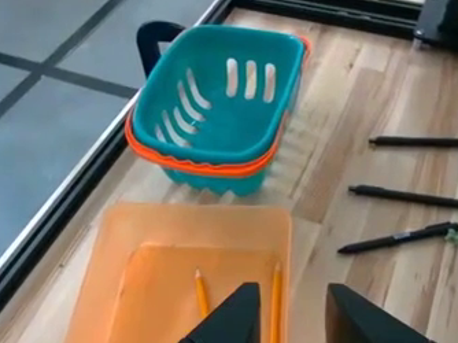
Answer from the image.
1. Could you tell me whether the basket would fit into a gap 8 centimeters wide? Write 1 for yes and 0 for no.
0
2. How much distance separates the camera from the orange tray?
48.6 centimeters
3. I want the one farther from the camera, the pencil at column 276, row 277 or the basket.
the basket
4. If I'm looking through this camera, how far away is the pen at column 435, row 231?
48.2 centimeters
